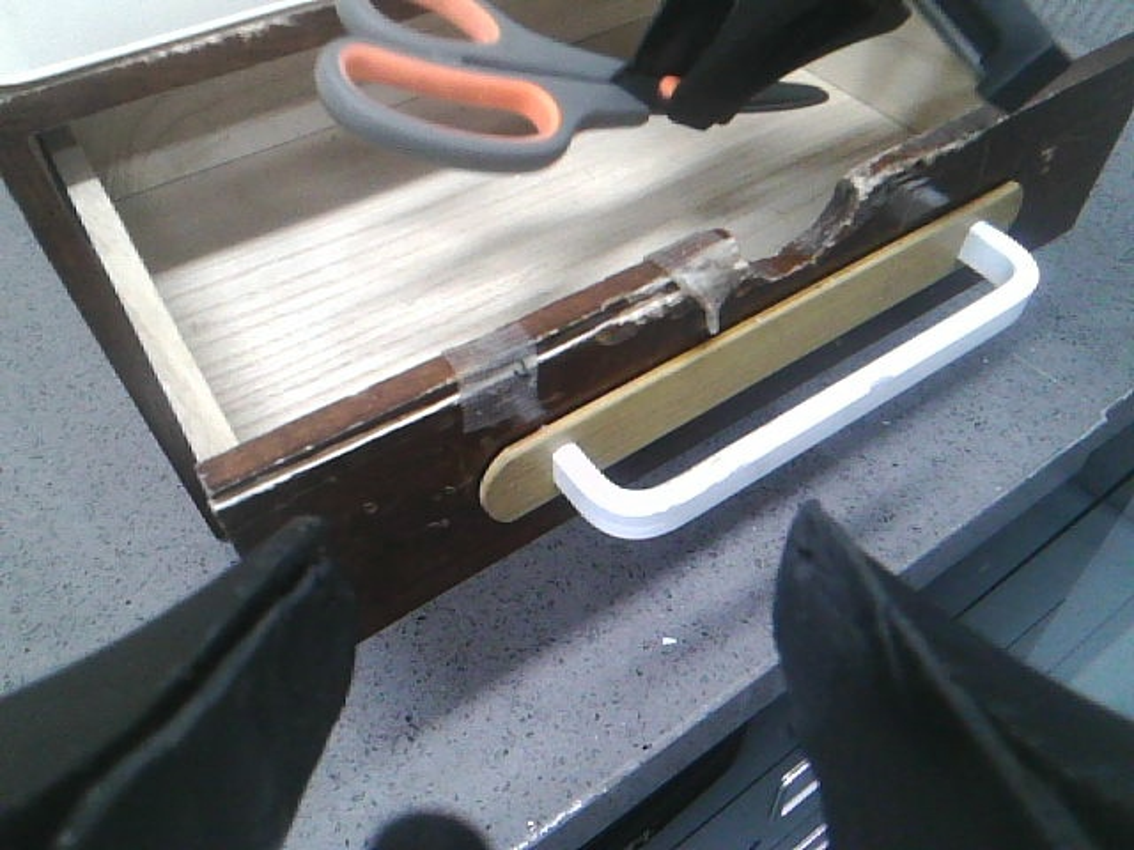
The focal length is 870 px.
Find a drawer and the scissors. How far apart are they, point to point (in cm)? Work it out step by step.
Drawer: at (337, 319), depth ≈ 32.0 cm
Scissors: at (569, 89), depth ≈ 26.2 cm
Difference in the image plane ≈ 10.7 cm
Depth difference = 32.0 − 26.2 = 5.8 cm
Distance = √(difference in the image plane² + depth difference²) = √(10.7² + 5.8²) = 12.2 cm
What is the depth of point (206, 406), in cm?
20.9
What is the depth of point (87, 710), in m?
0.070
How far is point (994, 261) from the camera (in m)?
0.271
